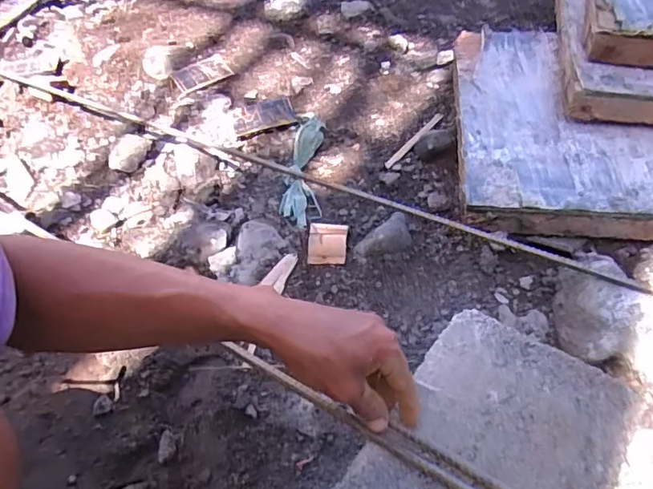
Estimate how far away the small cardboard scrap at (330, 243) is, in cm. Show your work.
Opposite edges: (328, 223), (328, 265)
True span ≈ 6.1 cm
Span in the image = 265 − 223 = 42 px
Focal length ≈ 510 px
Distance from the camera = focal length × true span / span in the image = 510 × 6.1 / 42 = 74.1 cm
